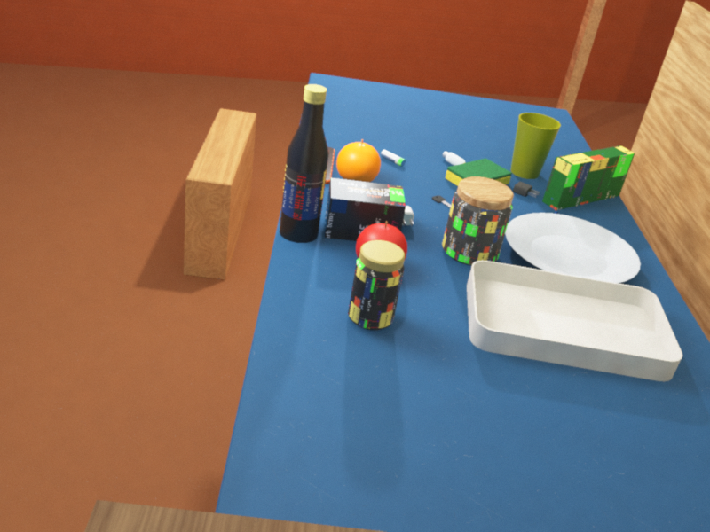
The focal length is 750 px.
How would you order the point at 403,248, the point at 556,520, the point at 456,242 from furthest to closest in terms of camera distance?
the point at 456,242 → the point at 403,248 → the point at 556,520

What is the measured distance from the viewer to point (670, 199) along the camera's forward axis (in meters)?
1.660

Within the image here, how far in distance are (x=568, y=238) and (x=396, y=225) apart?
31.5 centimetres

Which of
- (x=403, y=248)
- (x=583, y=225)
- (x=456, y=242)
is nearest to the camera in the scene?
(x=403, y=248)

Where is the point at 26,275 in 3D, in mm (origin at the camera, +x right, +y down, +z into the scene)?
(-999, 28, 2290)

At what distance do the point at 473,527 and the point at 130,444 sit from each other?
125.2 cm

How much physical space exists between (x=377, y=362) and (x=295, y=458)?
19.2 cm

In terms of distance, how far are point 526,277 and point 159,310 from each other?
140.8 cm

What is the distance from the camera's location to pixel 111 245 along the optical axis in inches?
98.23

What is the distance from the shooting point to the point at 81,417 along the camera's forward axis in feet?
6.034

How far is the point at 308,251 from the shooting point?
1.116m

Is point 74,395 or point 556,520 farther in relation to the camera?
point 74,395

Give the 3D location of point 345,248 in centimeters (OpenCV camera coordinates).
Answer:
(-1.4, -2.6, 113.8)

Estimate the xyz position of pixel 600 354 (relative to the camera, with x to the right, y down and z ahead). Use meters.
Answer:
(0.311, 0.112, 0.957)

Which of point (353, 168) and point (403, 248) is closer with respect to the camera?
point (403, 248)

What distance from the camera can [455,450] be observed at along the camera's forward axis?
814 mm

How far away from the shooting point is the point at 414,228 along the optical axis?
1.223m

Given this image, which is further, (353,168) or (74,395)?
(74,395)

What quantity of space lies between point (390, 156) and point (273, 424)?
73.9cm

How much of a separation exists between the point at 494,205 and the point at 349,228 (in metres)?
0.221

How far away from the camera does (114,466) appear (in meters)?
1.726

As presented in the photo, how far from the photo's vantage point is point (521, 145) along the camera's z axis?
1.425 metres

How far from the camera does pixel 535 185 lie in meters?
1.433
